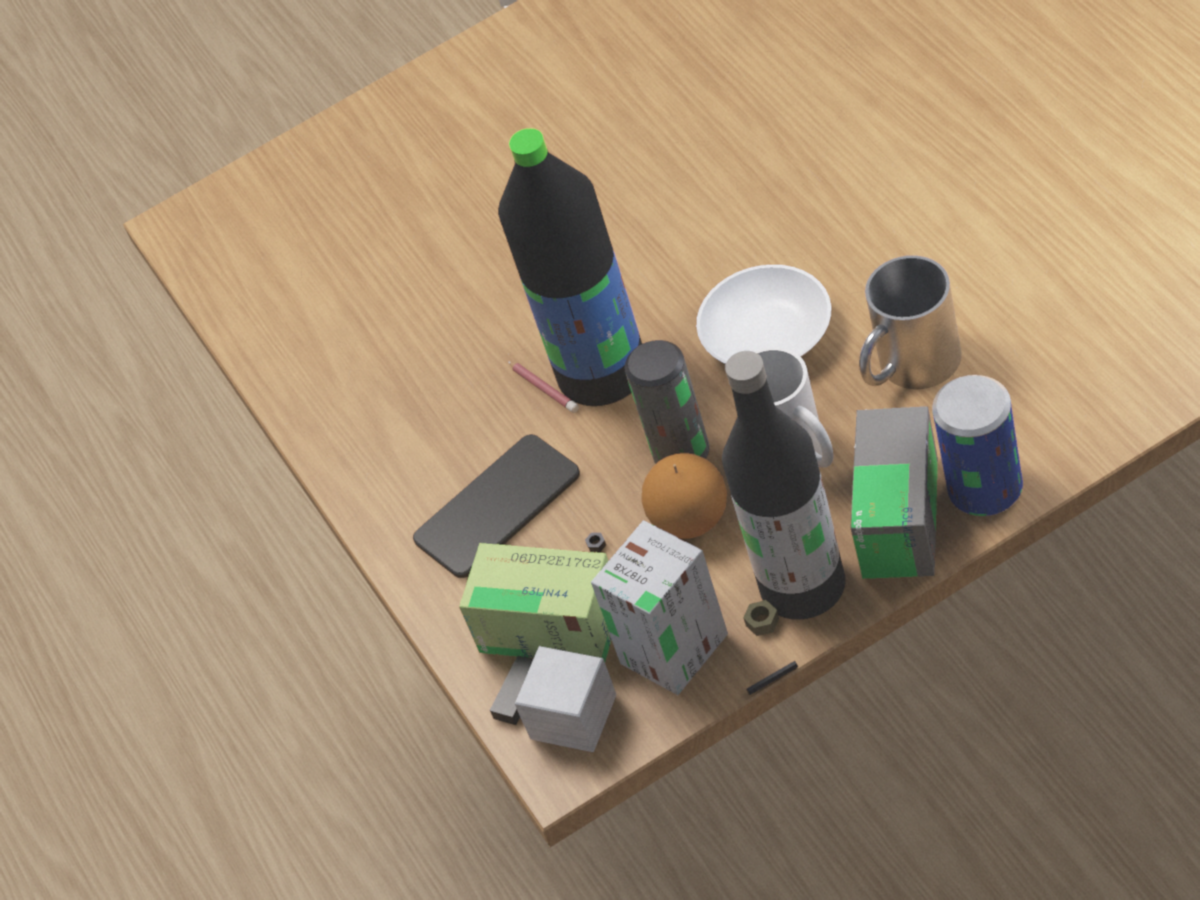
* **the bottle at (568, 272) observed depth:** 2.42 metres
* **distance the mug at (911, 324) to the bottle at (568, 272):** 0.31 metres
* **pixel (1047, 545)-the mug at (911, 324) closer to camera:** the mug at (911, 324)
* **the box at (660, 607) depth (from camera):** 2.27 metres
